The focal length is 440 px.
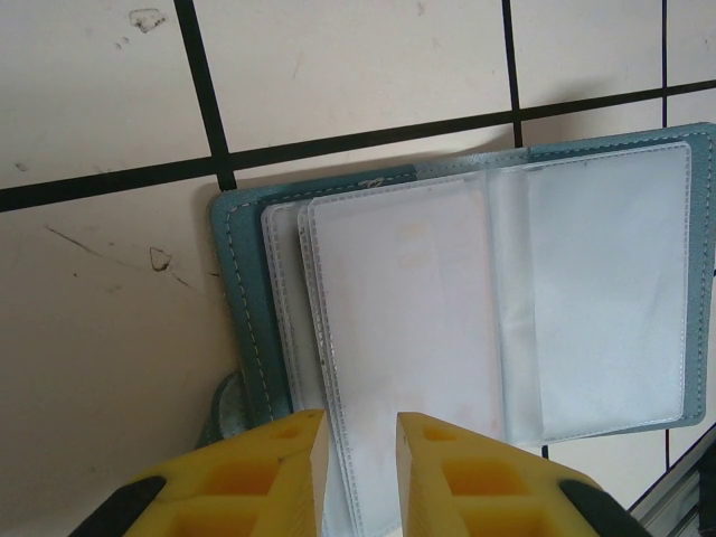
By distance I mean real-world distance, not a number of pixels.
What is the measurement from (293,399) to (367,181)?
5.8 cm

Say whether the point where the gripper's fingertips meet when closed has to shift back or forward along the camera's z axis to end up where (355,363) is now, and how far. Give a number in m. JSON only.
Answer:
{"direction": "forward", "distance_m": 0.021}

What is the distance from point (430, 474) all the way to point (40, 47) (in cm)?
9.9

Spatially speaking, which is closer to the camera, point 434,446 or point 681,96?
point 434,446

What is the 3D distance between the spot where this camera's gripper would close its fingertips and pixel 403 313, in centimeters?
3.5

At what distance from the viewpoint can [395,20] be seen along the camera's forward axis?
11.8 cm

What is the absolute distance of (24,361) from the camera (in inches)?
3.31

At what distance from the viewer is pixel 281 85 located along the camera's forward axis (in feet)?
0.341

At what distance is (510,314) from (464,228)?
0.034 meters

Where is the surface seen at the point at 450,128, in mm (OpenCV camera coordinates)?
(28, -43, 132)

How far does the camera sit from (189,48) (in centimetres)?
9.3

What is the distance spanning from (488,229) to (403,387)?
0.051 meters

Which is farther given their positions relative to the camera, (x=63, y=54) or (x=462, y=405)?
(x=462, y=405)

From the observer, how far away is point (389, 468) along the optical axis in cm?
12.3

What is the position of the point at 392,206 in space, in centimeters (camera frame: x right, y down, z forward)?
(0.9, -1.6, 11.0)

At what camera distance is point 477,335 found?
131mm

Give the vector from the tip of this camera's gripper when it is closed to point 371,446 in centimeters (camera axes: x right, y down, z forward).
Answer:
(0.3, 1.3, 2.6)

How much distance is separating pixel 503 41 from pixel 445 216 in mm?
66

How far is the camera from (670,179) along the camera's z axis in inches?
5.29

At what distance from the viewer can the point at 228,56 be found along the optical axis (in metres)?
0.097

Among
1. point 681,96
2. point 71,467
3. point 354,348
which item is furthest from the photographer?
point 681,96

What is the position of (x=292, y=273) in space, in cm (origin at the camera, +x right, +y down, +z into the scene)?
(-1.5, 0.1, 10.3)

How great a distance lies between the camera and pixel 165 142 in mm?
93

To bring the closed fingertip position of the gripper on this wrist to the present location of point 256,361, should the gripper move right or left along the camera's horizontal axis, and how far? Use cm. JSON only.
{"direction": "left", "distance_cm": 2.5}

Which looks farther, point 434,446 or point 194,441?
point 194,441

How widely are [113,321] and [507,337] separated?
0.357 feet

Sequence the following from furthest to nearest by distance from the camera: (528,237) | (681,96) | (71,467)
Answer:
(681,96), (528,237), (71,467)
